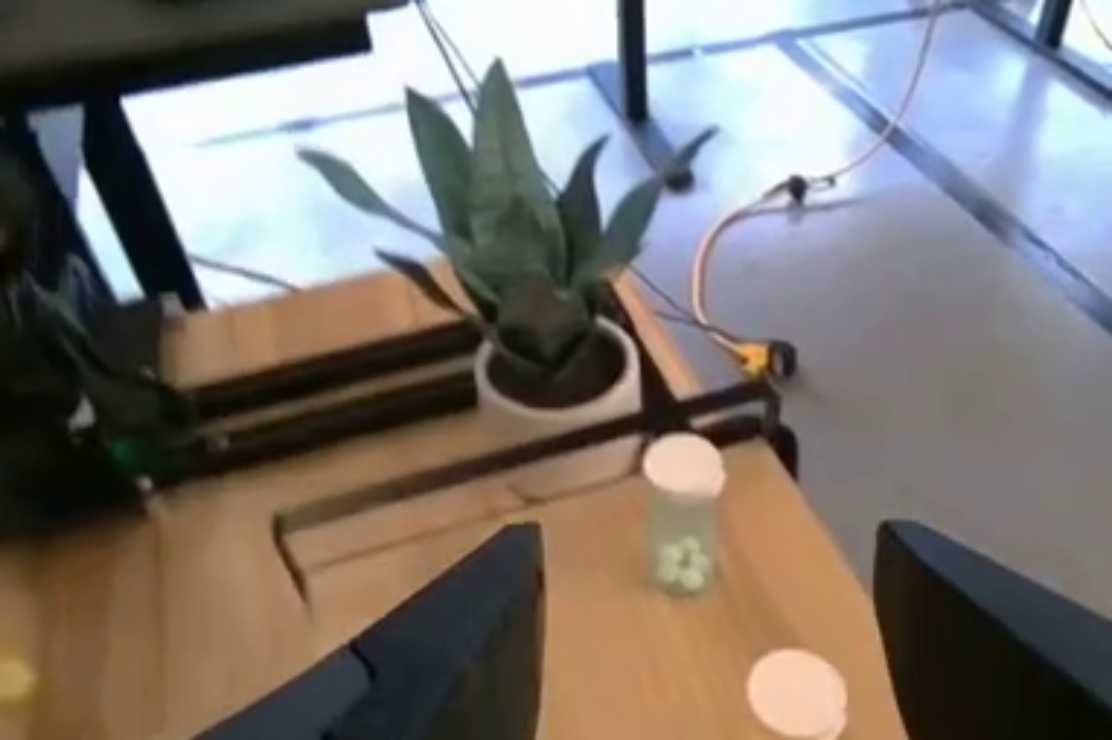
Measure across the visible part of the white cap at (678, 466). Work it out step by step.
Actual size ≈ 2.6 cm
Endpoints: (644, 466), (723, 466)
Apparent size = 723 - 644 = 79 px
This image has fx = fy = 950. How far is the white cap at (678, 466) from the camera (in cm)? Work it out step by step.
Depth = focal length × actual size / apparent size = 950 × 2.6 / 79 = 31.3 cm
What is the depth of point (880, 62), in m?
2.91
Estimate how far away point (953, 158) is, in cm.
248.9
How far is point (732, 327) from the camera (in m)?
2.01
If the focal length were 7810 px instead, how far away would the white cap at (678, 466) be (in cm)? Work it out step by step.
Depth = focal length × actual size / apparent size = 7810 × 2.6 / 79 = 257.0 cm
